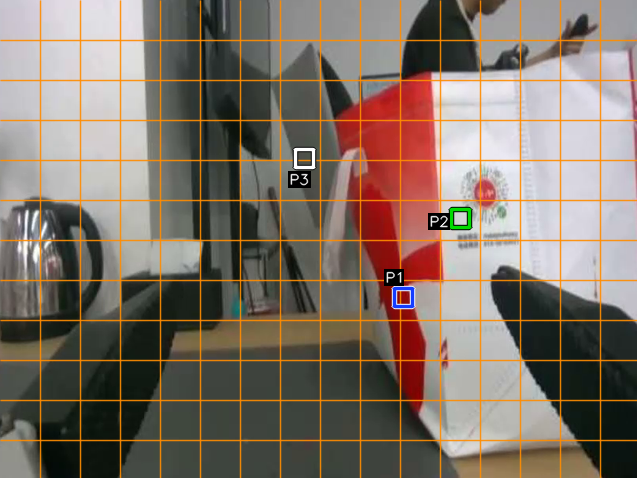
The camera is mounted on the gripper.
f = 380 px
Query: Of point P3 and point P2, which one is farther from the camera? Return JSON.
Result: {"answer": "point P3"}
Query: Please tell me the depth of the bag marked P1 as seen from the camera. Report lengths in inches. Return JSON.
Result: {"answer_in": 15}
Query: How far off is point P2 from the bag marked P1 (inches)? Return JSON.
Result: {"answer_in": 3}
